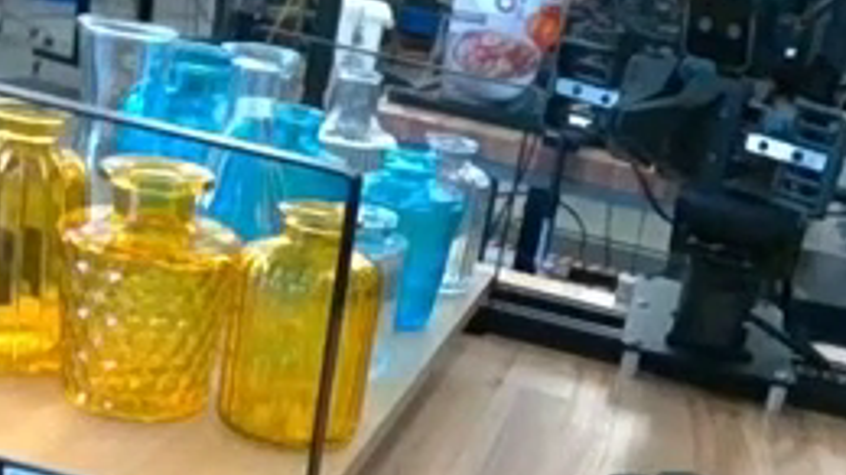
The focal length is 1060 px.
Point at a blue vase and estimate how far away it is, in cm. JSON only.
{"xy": [405, 187], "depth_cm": 59.3}
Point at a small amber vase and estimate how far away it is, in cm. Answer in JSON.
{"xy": [14, 180], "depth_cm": 43.2}
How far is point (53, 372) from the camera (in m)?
0.454
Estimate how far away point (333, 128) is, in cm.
66.8
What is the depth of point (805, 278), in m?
2.376
